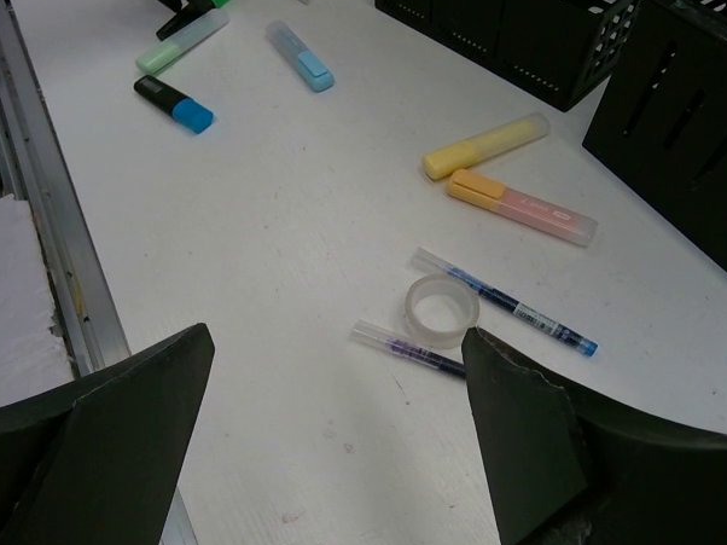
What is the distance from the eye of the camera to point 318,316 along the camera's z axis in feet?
1.142

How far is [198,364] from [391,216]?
0.884 ft

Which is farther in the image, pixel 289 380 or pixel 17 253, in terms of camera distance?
pixel 17 253

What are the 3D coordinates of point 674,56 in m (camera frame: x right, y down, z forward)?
(0.195, -0.136, 0.301)

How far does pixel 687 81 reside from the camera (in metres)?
0.301

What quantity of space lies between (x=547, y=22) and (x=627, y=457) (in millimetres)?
414

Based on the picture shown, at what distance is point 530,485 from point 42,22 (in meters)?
0.735

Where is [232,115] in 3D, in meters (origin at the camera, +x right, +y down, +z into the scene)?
(-0.129, -0.154, 0.465)

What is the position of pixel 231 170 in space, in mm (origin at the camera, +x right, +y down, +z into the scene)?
(-120, -92, 428)

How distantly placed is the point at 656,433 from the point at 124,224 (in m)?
0.425

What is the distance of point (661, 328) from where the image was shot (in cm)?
32.3

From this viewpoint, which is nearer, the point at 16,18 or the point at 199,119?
the point at 199,119

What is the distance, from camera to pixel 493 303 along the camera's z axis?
0.342 metres

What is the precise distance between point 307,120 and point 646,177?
293 millimetres

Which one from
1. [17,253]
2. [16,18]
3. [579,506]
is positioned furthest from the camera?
[16,18]

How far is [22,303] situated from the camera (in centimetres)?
37.2

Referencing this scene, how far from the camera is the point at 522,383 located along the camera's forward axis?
0.101m

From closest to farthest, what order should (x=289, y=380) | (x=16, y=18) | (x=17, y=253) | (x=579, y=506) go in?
(x=579, y=506), (x=289, y=380), (x=17, y=253), (x=16, y=18)

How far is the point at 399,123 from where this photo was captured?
0.441m

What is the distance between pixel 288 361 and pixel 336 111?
0.824ft

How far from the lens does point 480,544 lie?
266 mm

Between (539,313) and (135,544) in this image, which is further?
(539,313)

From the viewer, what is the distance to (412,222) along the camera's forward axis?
0.384 m
